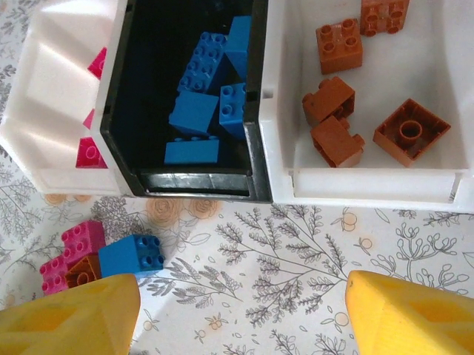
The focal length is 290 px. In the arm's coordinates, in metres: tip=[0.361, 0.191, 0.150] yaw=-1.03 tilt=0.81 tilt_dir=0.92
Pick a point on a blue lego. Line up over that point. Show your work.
Blue lego: pixel (239, 36)
Going straight down, the gripper lands at: (306, 274)
Gap right in the image ≈ -0.028 m
Gap up in the image ≈ 0.175 m
Image right, in the arm's axes = (cos(yaw), sin(yaw)) = (cos(-1.03), sin(-1.03)) = (0.515, -0.857)
Image up, in the arm's axes = (-sin(yaw), cos(yaw)) = (0.857, 0.515)
Move = gap right * image right + gap up * image up = -0.028 * (0.515, -0.857) + 0.175 * (0.857, 0.515) = (0.136, 0.114) m
Goal = tip + move = (0.361, 0.191) + (0.136, 0.114) = (0.497, 0.305) m
Length of the move = sqrt(0.136^2 + 0.114^2) = 0.177 m
Lined up before moving (within 0.02 m)? 0.177 >= 0.02, so no
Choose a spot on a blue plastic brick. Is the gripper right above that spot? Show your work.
Blue plastic brick: pixel (134, 254)
Going straight down, the gripper lands at: (306, 274)
Gap right in the image ≈ -0.130 m
Gap up in the image ≈ 0.017 m
Image right, in the arm's axes = (cos(yaw), sin(yaw)) = (cos(-1.03), sin(-1.03)) = (0.515, -0.857)
Image up, in the arm's axes = (-sin(yaw), cos(yaw)) = (0.857, 0.515)
Move = gap right * image right + gap up * image up = -0.130 * (0.515, -0.857) + 0.017 * (0.857, 0.515) = (-0.052, 0.120) m
Goal = tip + move = (0.361, 0.191) + (-0.052, 0.120) = (0.309, 0.311) m
Length of the move = sqrt((-0.052)^2 + 0.120^2) = 0.131 m
Lined up (within 0.02 m)? 0.131 >= 0.02, so no
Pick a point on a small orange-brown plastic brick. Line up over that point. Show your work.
Small orange-brown plastic brick: pixel (412, 129)
Going straight down, the gripper lands at: (306, 274)
Gap right in the image ≈ 0.081 m
Gap up in the image ≈ 0.092 m
Image right, in the arm's axes = (cos(yaw), sin(yaw)) = (cos(-1.03), sin(-1.03)) = (0.515, -0.857)
Image up, in the arm's axes = (-sin(yaw), cos(yaw)) = (0.857, 0.515)
Move = gap right * image right + gap up * image up = 0.081 * (0.515, -0.857) + 0.092 * (0.857, 0.515) = (0.121, -0.022) m
Goal = tip + move = (0.361, 0.191) + (0.121, -0.022) = (0.482, 0.169) m
Length of the move = sqrt(0.121^2 + (-0.022)^2) = 0.123 m
Lined up before moving (within 0.02 m)? 0.123 >= 0.02, so no
